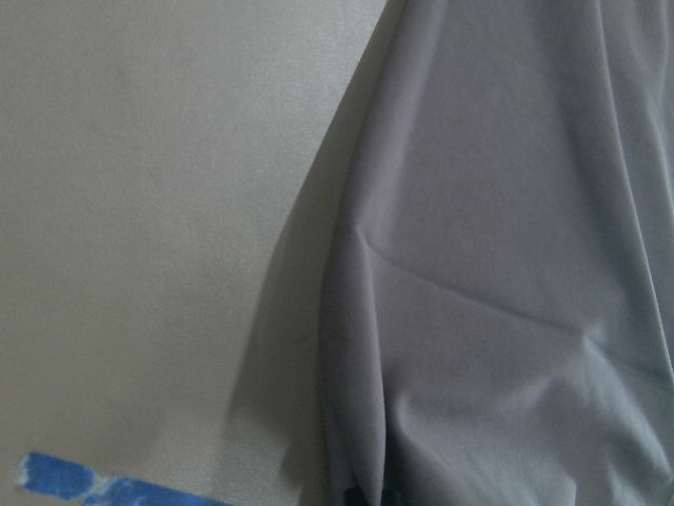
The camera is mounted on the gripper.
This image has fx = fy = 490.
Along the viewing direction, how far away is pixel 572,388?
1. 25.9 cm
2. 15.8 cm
1.
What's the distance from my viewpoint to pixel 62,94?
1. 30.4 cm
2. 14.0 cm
2.
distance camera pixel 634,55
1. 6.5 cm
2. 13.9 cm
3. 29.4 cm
3.
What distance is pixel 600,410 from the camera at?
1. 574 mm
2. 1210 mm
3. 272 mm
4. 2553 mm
3.
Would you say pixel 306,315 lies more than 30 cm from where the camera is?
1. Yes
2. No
2.
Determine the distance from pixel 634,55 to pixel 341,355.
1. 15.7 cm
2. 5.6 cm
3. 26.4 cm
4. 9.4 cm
3.
